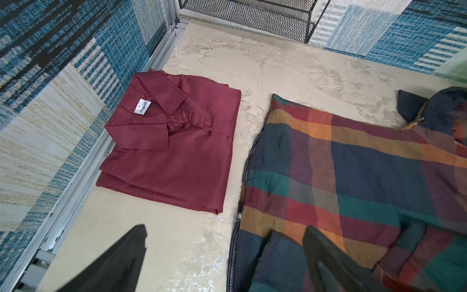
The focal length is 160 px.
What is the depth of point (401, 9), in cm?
41.7
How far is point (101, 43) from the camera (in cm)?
33.5
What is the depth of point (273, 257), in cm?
25.2
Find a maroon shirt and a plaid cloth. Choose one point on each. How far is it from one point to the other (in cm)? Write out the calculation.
Maroon shirt: at (167, 162), depth ~ 29.8 cm
Plaid cloth: at (339, 174), depth ~ 33.0 cm
Offset across the image ~ 33.7 cm
Depth offset = 33.0 - 29.8 = 3.2 cm
Distance = sqrt(offset across the image**2 + depth offset**2) = sqrt(33.7**2 + 3.2**2) = 33.9 cm
